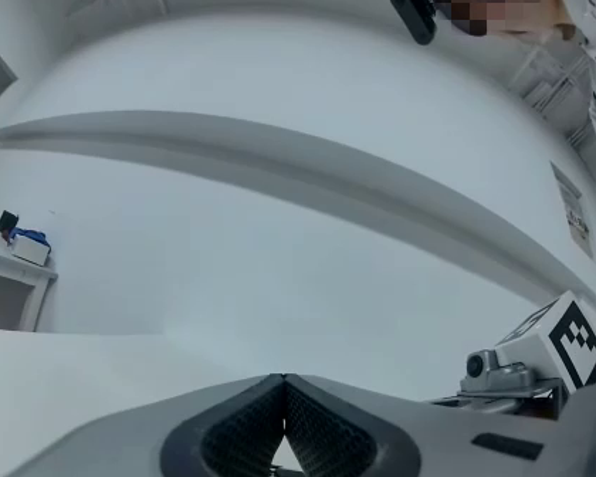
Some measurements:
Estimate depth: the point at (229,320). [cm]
Maybe 58.3 centimetres.
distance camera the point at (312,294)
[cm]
Roughly 65.1 centimetres.
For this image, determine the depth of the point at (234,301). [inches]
It's roughly 23.9 inches from the lens.
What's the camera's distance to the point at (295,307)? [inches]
24.8 inches, roughly.
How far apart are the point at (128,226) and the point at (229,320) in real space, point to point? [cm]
Straight line: 53.0 centimetres.
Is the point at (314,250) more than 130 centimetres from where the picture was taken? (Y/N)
N
